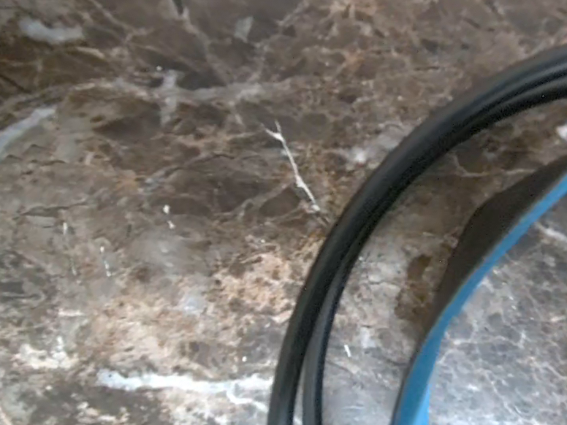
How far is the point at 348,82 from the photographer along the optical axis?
13.6 centimetres

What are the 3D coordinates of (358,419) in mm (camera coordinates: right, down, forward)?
(23, 58, 146)

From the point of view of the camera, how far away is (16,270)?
0.504ft

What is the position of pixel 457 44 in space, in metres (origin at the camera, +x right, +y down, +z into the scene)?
(0.049, -0.044, 0.131)

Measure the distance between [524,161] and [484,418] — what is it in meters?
0.075

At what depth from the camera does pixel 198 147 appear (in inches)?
5.66

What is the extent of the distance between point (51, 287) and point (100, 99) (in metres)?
0.050

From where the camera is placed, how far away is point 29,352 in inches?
6.13

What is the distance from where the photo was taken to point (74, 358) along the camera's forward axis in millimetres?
154

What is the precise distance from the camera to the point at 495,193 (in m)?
0.133

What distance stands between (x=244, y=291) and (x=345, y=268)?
1.19 inches

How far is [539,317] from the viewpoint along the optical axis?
135 millimetres

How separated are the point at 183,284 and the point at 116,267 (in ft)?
0.059

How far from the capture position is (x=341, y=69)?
0.447 feet

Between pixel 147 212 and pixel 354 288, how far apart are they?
2.36 inches

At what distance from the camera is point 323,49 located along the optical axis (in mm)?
136

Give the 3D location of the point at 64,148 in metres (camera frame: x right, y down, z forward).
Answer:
(-0.055, -0.016, 0.148)

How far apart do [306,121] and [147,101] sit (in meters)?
0.042
